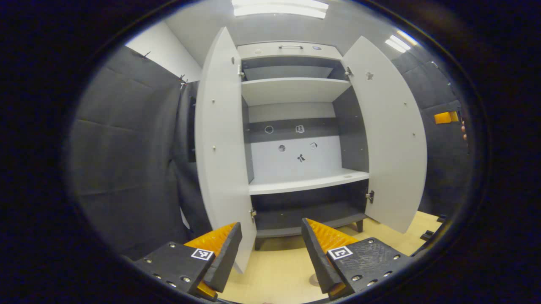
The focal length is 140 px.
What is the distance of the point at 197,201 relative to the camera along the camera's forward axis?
84.8 cm

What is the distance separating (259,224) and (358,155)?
0.56m

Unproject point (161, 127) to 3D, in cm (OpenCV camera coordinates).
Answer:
(-81.1, -23.0, 75.3)

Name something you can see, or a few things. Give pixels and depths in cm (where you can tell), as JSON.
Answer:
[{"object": "wooden table", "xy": [278, 270]}, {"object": "coaster", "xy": [313, 280]}, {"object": "cabinet", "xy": [291, 139], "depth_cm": 71.1}]

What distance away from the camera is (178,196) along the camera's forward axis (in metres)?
0.80

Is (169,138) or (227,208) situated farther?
(169,138)

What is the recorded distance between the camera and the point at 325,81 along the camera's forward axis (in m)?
0.46

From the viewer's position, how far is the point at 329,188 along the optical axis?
68.0 cm

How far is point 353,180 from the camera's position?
0.42 metres

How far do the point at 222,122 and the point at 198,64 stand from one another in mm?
2904

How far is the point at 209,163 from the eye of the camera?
7.94 inches

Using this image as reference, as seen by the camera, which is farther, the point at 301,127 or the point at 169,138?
the point at 169,138

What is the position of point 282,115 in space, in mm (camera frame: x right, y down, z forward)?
(67, -243, 712)

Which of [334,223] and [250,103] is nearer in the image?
[334,223]

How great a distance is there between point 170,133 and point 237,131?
83.2cm

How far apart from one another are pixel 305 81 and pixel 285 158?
1.456 feet

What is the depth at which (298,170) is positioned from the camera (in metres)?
0.71

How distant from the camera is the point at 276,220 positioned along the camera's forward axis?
0.54 metres
